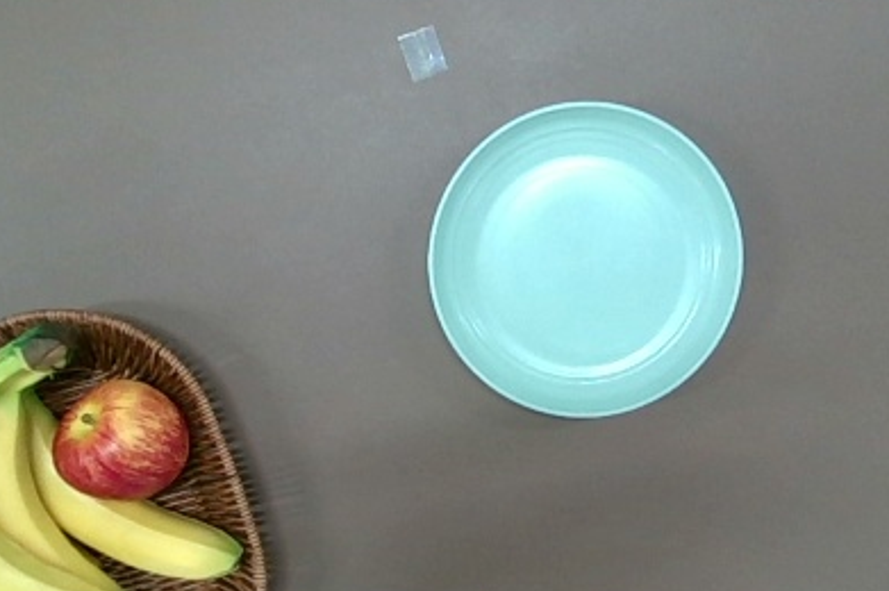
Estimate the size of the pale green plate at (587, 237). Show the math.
Actual size ≈ 19.7 cm
Edge pixels: (474, 371), (697, 148)
Size in pixels = √((697 - 474)² + (371 - 148)²) = 315 px
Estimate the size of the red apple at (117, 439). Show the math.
Actual size ≈ 7.6 cm
Edge pixels: (55, 439), (187, 439)
Size in pixels = 187 - 55 = 132 px
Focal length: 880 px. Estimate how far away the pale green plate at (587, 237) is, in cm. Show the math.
Distance = focal length · actual size / size in pixels = 880 · 19.7 / 315 = 55.0 cm
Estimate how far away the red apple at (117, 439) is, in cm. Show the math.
Distance = focal length · actual size / size in pixels = 880 · 7.6 / 132 = 50.7 cm
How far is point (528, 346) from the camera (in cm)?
58.0
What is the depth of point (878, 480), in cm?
59.5
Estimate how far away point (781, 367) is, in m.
0.58
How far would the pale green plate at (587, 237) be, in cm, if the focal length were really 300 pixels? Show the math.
Distance = focal length · actual size / size in pixels = 300 · 19.7 / 315 = 18.8 cm
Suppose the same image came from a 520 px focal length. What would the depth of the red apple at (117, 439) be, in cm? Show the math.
Distance = focal length · actual size / size in pixels = 520 · 7.6 / 132 = 29.9 cm
